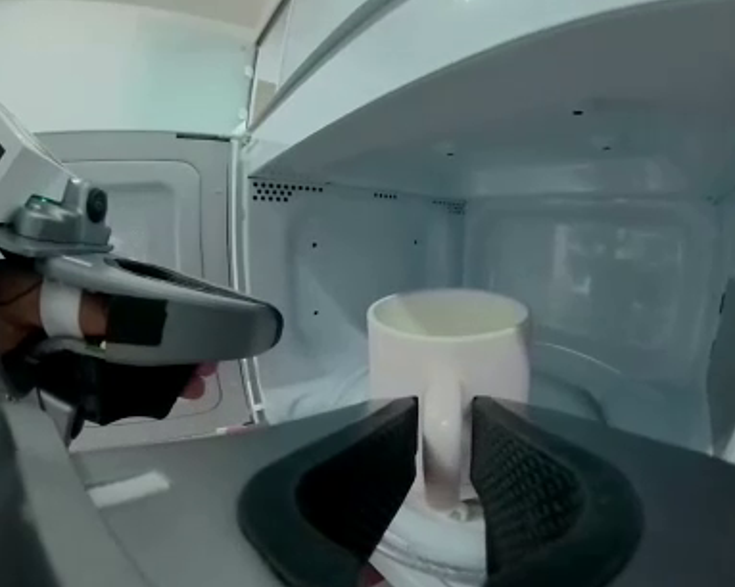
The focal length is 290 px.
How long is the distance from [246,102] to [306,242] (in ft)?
8.763

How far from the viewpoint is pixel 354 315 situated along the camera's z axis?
0.302 m

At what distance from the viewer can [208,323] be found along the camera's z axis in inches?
5.04

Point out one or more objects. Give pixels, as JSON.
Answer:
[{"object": "white cup", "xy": [448, 353]}]

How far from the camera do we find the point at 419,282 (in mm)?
344

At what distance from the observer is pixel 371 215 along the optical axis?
0.287 meters

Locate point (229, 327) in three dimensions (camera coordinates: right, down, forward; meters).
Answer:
(-0.063, 0.016, 0.134)

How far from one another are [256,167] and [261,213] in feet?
0.129

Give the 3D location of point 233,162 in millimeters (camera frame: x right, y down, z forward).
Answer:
(-110, -99, 216)

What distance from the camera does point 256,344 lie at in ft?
0.476

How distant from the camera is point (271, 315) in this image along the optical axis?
149mm

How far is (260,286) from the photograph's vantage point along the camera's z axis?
0.242 m

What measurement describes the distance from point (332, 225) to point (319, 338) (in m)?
0.107

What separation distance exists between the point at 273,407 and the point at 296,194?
7.50 inches

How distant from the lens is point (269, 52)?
2029mm
